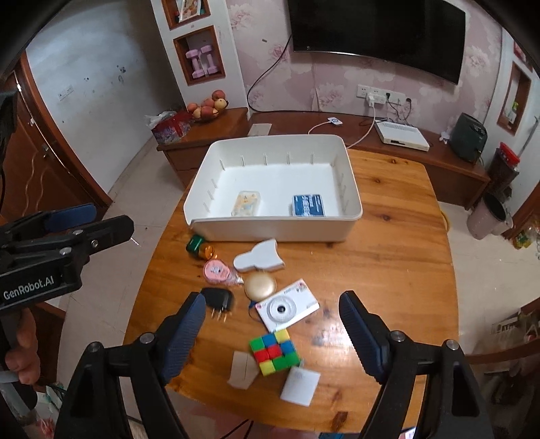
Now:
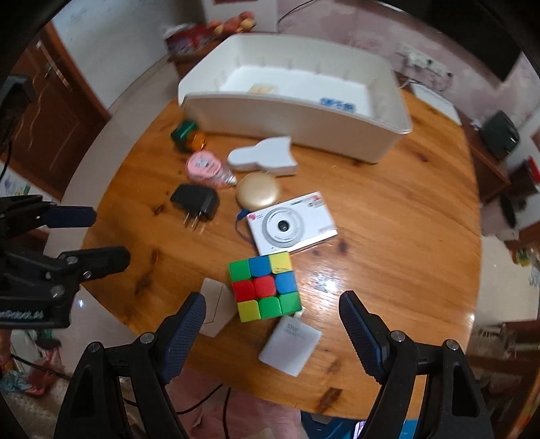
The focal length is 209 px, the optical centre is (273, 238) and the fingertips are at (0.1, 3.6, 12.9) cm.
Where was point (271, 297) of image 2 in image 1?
[280, 357]
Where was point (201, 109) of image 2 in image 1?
[206, 227]
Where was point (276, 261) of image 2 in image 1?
[279, 336]
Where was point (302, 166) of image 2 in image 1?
[288, 260]
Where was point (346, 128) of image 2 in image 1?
[314, 226]
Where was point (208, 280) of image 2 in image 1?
[237, 352]
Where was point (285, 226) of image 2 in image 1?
[282, 309]
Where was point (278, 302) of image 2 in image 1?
[285, 359]
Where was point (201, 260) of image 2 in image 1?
[229, 339]
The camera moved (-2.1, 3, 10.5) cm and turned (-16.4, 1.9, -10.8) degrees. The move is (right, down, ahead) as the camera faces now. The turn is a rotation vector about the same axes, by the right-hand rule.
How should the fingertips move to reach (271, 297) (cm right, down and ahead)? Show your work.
Same point in image 1: (280, 357)
Lens distortion: too large to triangulate
Estimated depth ≈ 17.1 cm
Right of the camera = (x − centre x) × depth / focal length = (271 − 273) × 17.1 / 209 = -0.2 cm
Down from the camera = (y − centre y) × depth / focal length = (297 − 238) × 17.1 / 209 = 4.8 cm
From the fingertips = (right, down, depth) − fingertips = (-0.2, 4.8, 17.1) − (0.1, 3.6, 12.9) = (-0.3, 1.2, 4.2) cm
Between the fingers? no
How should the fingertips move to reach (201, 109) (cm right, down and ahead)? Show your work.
Same point in image 1: (206, 227)
Lens distortion: too large to triangulate
Estimated depth ≈ 22.5 cm
Right of the camera ≈ -9.4 cm
Down from the camera ≈ -17.0 cm
From the fingertips = (right, down, depth) − fingertips = (-9.4, -17.0, 22.5) − (0.1, 3.6, 12.9) = (-9.5, -20.6, 9.6) cm
Between the fingers? no
